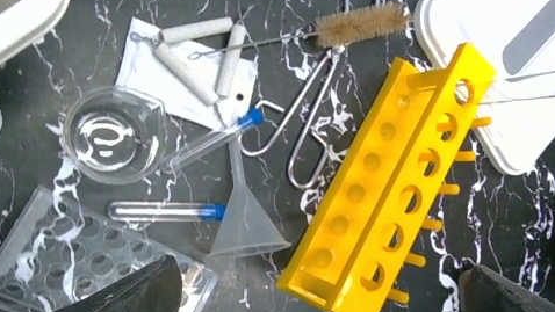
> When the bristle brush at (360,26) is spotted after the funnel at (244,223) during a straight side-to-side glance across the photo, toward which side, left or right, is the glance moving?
right
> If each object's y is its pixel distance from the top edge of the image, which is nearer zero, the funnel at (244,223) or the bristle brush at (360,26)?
the bristle brush
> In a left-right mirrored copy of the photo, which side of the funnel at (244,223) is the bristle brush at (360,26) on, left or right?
left
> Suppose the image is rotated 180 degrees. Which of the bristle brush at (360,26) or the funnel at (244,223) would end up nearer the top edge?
the funnel
